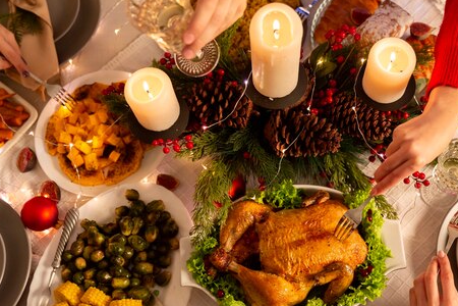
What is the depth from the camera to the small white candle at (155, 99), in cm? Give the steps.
Edges: (151, 67), (151, 131)
Real size across the view: about 13.4 cm
Size in pixels = 131 - 67 = 64 px
Focal length: about 480 px
Depth = focal length * real size / size in pixels = 480 * 13.4 / 64 = 100.5 cm
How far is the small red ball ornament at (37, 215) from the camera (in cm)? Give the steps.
Edges: (20, 213), (58, 213)
Real size across the view: about 9.9 cm
Size in pixels = 58 - 20 = 38 px
Depth = focal length * real size / size in pixels = 480 * 9.9 / 38 = 125.1 cm
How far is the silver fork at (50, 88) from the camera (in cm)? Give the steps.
Edges: (26, 72), (74, 103)
Real size across the view: about 15.7 cm
Size in pixels = sqrt((74 - 26)^2 + (103 - 72)^2) = 57 px
Depth = focal length * real size / size in pixels = 480 * 15.7 / 57 = 132.2 cm
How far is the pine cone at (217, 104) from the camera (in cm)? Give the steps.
Edges: (189, 103), (252, 103)
Real size across the view: about 14.6 cm
Size in pixels = 252 - 189 = 63 px
Depth = focal length * real size / size in pixels = 480 * 14.6 / 63 = 111.2 cm
